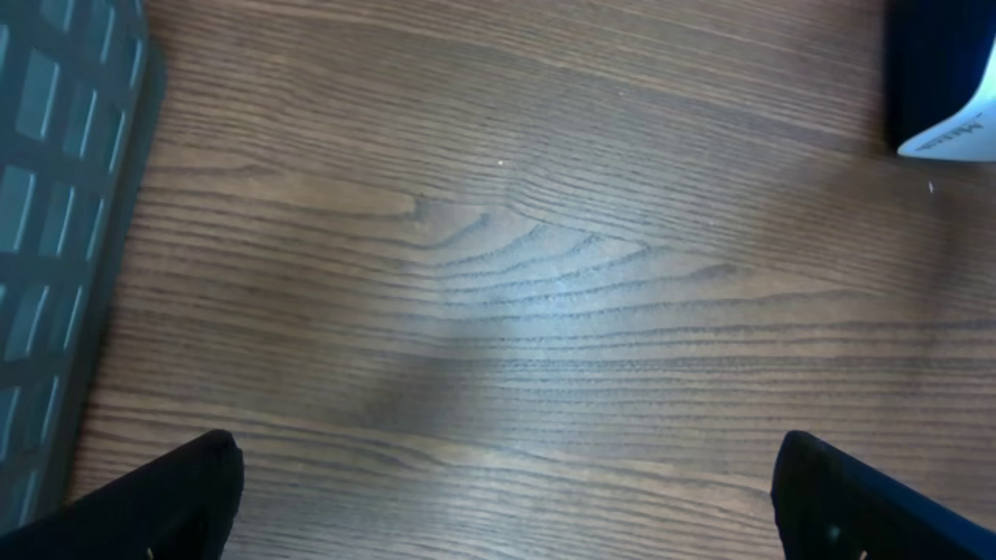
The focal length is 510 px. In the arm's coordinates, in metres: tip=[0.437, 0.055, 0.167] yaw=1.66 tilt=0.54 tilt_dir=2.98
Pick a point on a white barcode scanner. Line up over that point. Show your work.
White barcode scanner: pixel (939, 31)
Spot straight below the gripper: (447, 366)
Gap right in the picture ≈ 0.268 m
Gap up in the picture ≈ 0.190 m
Picture right, in the arm's axes = (cos(yaw), sin(yaw)) = (cos(1.66), sin(1.66)) = (-0.089, 0.996)
Picture up, in the arm's axes = (-sin(yaw), cos(yaw)) = (-0.996, -0.089)
Move = gap right × picture right + gap up × picture up = 0.268 × (-0.089, 0.996) + 0.190 × (-0.996, -0.089) = (-0.213, 0.250) m
New position = tip + move = (0.437, 0.055) + (-0.213, 0.250) = (0.224, 0.305) m
Length of the move = √((-0.213)² + 0.250²) = 0.328 m
Lined up to begin with (within 0.02 m)? 0.328 ≥ 0.02, so no
